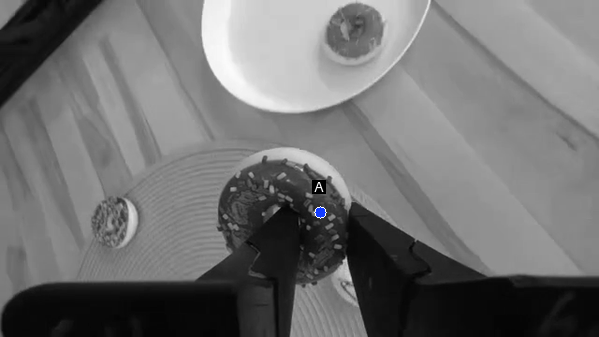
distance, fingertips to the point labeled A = 1.7 cm.
